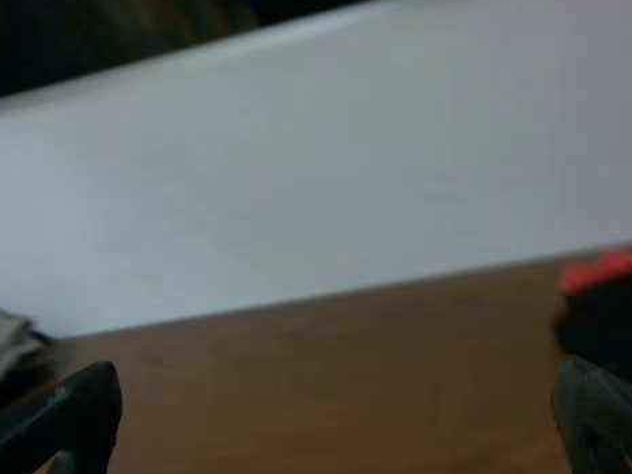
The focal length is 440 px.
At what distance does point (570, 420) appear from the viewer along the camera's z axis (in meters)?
0.085

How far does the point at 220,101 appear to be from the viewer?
569 millimetres

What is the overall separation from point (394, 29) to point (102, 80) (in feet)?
1.262

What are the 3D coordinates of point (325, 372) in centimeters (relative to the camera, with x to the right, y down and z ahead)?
(1.1, 14.6, 47.5)

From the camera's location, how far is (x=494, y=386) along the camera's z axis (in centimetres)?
39.4

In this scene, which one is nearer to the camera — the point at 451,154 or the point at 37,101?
the point at 451,154

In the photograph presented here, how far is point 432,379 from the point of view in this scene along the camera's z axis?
1.384ft

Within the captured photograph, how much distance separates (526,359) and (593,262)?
16.9cm

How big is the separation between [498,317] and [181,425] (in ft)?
1.177

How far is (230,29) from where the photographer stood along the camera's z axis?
0.579 meters

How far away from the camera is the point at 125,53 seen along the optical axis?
0.609m

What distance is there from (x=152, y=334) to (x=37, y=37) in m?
0.450

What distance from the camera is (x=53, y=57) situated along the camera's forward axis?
2.057 feet

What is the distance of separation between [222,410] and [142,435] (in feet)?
0.270

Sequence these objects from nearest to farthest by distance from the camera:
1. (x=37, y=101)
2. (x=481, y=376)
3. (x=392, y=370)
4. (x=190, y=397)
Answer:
(x=481, y=376) < (x=392, y=370) < (x=190, y=397) < (x=37, y=101)

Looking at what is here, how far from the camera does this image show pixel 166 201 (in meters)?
0.624

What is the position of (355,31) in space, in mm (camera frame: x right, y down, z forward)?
(48, -246, 523)

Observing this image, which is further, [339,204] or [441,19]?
[339,204]

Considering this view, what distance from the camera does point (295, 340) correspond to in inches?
21.65

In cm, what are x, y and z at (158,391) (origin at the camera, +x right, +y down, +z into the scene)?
(-18.2, 18.0, 51.7)

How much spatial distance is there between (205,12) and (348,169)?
27.7 cm

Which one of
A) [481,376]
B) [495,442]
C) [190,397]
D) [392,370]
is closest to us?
[495,442]

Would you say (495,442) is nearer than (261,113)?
Yes
